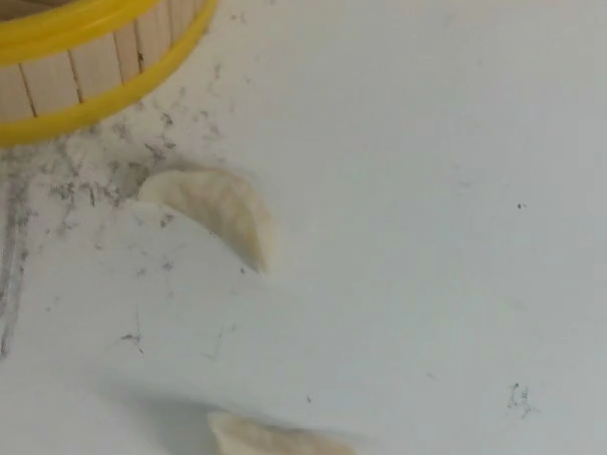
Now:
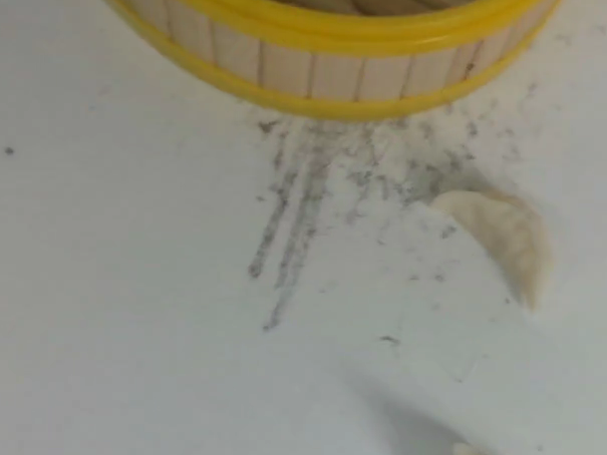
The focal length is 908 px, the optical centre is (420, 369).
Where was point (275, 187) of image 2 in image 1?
out of view
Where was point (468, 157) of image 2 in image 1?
[169, 146]
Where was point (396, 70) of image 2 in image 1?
[55, 73]
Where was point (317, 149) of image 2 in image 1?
[12, 175]
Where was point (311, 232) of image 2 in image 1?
[24, 253]
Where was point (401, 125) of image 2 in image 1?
[94, 132]
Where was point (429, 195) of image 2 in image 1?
[137, 190]
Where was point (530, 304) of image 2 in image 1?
[263, 267]
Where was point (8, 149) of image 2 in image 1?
out of view
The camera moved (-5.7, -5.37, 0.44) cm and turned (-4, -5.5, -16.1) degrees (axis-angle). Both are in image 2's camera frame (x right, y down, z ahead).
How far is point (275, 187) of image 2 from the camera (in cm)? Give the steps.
Match in image 1: out of view, so can't triangulate
Estimated depth ~ 37.0 cm
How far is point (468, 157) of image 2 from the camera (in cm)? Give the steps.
Match in image 1: (169, 146)
Lens distortion: small
Without the rotation = (169, 146) rotated by (4, 5.5, 16.1) degrees = (335, 33)
Shift in x = 335 - 468 = -133 px
Pixels from centre = 335 - 420 = -85 px
Depth = (focal length * move right - pixels from centre * move ahead) / shift = (908 * (-5.7) - (-85) * 0.44) / (-133) = (-5175.6 - (-37.4)) / (-133) = -5138.2 / (-133) = 38.6 cm
